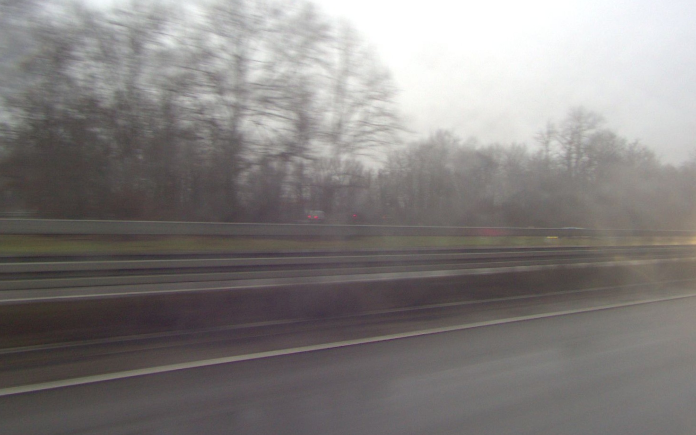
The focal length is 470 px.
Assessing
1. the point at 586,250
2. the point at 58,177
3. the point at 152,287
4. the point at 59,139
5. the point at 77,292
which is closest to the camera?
the point at 77,292

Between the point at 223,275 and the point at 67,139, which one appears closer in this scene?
the point at 223,275

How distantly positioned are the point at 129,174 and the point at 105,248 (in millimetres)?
30358

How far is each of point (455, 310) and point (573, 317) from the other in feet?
5.93

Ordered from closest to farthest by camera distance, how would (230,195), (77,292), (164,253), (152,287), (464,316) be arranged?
1. (77,292)
2. (152,287)
3. (164,253)
4. (464,316)
5. (230,195)

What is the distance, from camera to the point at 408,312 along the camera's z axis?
7475 mm

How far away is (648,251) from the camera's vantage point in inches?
552

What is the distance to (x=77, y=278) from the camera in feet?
18.6

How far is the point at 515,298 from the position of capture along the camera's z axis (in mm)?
9084

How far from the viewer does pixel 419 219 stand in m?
9.16

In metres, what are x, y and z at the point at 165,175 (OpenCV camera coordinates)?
(-18.10, -3.97, 45.26)

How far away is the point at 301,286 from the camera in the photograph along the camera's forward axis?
685 centimetres

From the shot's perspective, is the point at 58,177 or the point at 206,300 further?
the point at 58,177

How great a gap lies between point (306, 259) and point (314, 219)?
0.72m

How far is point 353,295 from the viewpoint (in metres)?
6.94

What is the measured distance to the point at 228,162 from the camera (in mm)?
32443

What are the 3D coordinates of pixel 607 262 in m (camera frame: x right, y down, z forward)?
(6.45, 1.08, 12.00)

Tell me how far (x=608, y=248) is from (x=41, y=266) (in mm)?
12659

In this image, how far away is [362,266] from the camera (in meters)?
8.20

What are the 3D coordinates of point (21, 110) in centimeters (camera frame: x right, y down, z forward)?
(-1689, -532, 2324)

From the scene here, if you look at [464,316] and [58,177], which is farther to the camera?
[58,177]

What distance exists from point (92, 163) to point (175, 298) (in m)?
27.0

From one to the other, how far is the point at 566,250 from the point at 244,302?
8.27 m
